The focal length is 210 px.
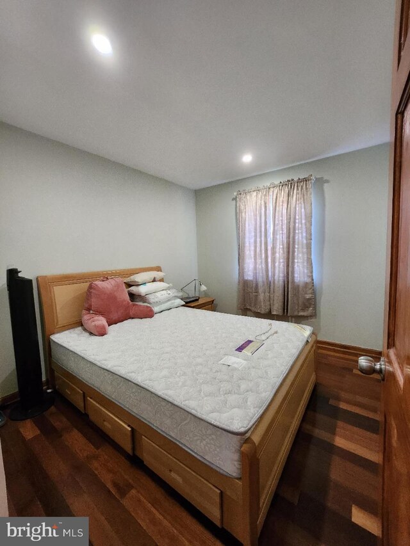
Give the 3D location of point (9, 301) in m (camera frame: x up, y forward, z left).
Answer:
(-0.24, 1.82, 1.66)

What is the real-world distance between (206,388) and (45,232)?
219cm

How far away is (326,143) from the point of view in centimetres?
237

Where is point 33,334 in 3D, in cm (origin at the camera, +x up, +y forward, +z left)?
(-53, 183, 147)

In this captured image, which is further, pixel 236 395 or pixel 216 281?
pixel 216 281

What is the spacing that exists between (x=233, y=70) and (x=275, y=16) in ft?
1.18

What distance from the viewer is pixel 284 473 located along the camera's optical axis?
4.27 ft

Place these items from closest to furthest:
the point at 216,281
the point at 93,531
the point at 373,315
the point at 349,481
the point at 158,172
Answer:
the point at 93,531 → the point at 349,481 → the point at 373,315 → the point at 158,172 → the point at 216,281

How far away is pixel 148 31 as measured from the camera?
45.9 inches

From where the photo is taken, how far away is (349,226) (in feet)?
8.75

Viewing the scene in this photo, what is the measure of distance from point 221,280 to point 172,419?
2843 mm

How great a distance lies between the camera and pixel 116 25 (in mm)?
1132

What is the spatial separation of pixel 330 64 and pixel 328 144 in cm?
119

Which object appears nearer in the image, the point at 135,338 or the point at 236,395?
the point at 236,395

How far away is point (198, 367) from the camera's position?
137 centimetres

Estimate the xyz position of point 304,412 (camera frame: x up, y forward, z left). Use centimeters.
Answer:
(-116, 177, -82)

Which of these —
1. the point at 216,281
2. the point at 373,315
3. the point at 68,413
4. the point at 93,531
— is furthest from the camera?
the point at 216,281

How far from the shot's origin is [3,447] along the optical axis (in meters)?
1.52

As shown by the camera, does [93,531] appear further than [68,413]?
No

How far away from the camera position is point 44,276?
213cm

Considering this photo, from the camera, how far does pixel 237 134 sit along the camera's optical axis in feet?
7.12

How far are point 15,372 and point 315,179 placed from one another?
4001mm

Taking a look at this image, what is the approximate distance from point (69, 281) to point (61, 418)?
126cm
